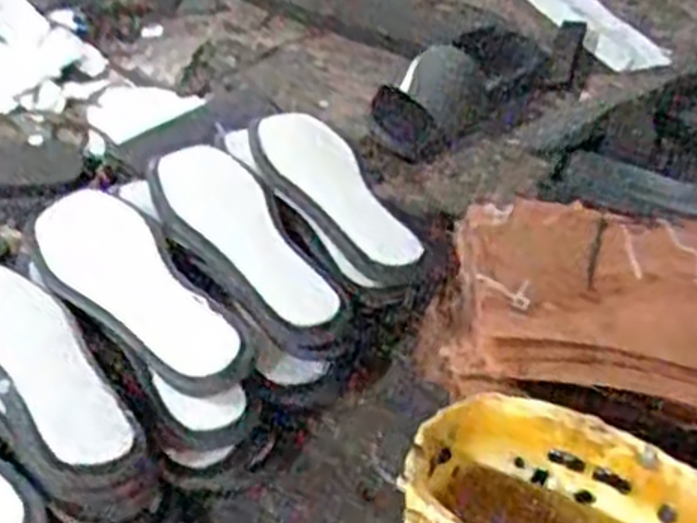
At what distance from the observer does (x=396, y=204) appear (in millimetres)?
994

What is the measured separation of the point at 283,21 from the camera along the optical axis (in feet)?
4.103

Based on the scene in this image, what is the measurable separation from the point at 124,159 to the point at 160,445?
0.453 meters

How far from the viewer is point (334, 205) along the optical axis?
0.764 meters

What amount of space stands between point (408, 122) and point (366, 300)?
0.367 meters

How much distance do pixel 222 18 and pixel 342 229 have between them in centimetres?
60.8

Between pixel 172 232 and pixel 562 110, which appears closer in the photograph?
pixel 172 232

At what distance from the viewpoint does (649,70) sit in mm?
1156

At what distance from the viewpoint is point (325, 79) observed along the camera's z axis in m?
1.144

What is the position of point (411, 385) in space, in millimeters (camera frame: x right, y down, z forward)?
(45, 88, 701)

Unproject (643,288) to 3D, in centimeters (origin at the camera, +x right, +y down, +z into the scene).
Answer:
(22.3, 2.0, 73.2)

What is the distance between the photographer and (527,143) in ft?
3.356

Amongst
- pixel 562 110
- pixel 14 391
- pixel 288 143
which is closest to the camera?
pixel 14 391

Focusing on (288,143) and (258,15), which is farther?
(258,15)

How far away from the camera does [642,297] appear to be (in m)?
0.725

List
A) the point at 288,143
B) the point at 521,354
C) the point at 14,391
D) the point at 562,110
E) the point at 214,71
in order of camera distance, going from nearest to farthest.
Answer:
the point at 14,391 < the point at 521,354 < the point at 288,143 < the point at 562,110 < the point at 214,71

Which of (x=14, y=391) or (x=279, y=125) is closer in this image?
(x=14, y=391)

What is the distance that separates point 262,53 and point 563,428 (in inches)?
29.37

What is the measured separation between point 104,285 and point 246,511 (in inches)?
7.22

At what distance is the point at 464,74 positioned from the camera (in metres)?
1.032

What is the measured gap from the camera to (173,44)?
1217mm

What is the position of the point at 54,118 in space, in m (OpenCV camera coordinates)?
(-0.310, -0.151, 1.055)

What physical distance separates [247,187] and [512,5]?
658 mm
